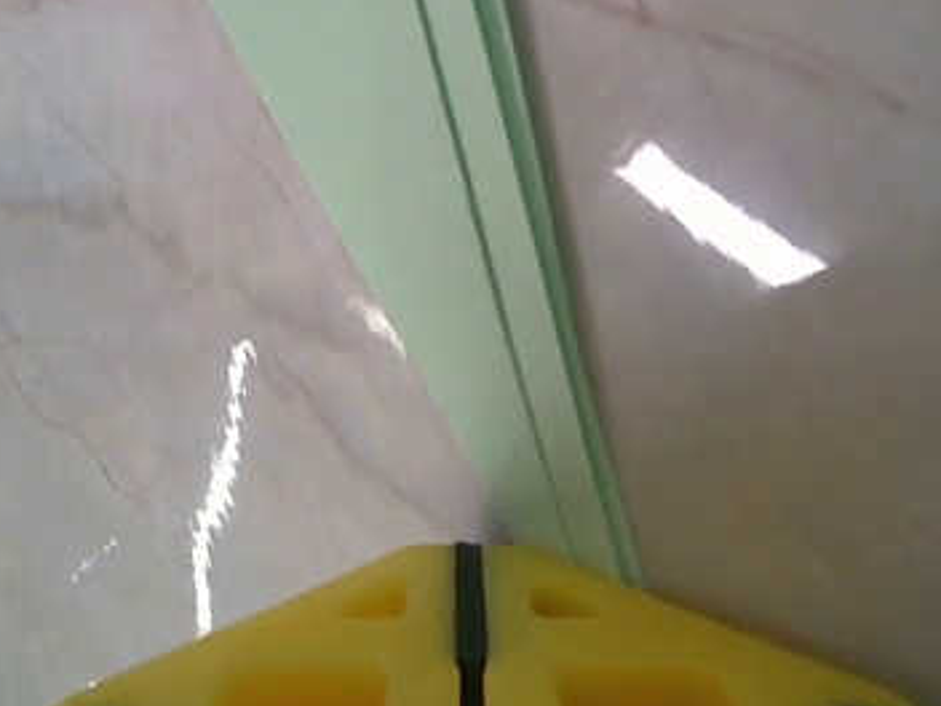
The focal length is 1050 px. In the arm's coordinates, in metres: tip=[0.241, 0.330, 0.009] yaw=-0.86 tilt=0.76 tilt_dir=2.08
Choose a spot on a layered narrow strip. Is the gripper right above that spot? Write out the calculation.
Layered narrow strip: pixel (335, 17)
Going straight down, the gripper lands at: (495, 587)
Error right in the picture ~ -0.016 m
Error up in the picture ~ 0.049 m
Picture right, in the arm's axes = (cos(yaw), sin(yaw)) = (cos(-0.86), sin(-0.86)) = (0.652, -0.758)
Picture up, in the arm's axes = (-sin(yaw), cos(yaw)) = (0.758, 0.652)
Move = error right * picture right + error up * picture up = -0.016 * (0.652, -0.758) + 0.049 * (0.758, 0.652) = (0.027, 0.044) m
New position = tip + move = (0.241, 0.330) + (0.027, 0.044) = (0.268, 0.374) m
Length of the move = sqrt(0.027**2 + 0.044**2) = 0.052 m
Lined up (within 0.02 m)? 0.052 >= 0.02, so no
